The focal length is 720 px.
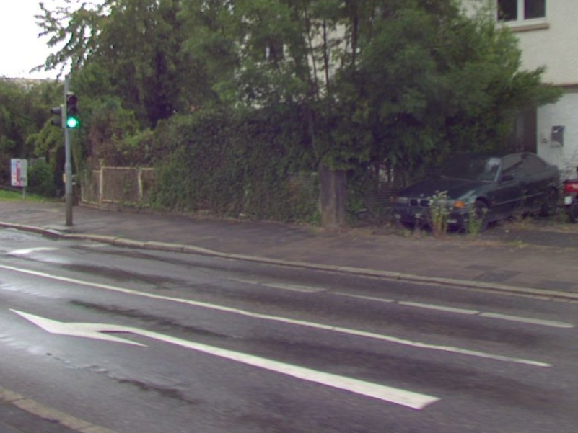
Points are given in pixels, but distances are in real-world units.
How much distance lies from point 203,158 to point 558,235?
8333 mm

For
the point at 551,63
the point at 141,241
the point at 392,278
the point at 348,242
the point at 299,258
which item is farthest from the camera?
the point at 551,63

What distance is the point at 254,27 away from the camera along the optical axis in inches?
527

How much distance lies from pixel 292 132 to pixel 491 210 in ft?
14.7

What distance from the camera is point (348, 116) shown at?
46.6 ft

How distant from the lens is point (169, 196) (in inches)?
737

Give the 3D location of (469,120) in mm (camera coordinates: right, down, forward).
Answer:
(4020, -2124, 16547)

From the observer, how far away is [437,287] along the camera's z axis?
31.4ft

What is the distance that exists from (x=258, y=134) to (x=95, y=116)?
27.4 feet

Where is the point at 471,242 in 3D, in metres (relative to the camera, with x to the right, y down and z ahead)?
(3.06, 0.40, 12.60)

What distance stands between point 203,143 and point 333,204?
4378 millimetres

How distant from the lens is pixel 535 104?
53.8 ft

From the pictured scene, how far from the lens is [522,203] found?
14.0 m

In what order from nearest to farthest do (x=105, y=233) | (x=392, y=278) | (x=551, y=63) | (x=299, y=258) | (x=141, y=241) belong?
1. (x=392, y=278)
2. (x=299, y=258)
3. (x=141, y=241)
4. (x=105, y=233)
5. (x=551, y=63)

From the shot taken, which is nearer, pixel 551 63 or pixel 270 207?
pixel 270 207

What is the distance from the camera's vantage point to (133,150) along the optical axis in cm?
1993

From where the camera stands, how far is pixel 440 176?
47.9 ft

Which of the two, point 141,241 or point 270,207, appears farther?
point 270,207

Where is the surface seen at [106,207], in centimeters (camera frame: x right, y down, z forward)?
(-545, -26, 2109)

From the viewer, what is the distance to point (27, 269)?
1099 centimetres

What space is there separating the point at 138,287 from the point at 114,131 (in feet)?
15.7

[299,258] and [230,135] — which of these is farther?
[230,135]

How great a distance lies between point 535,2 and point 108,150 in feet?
44.3
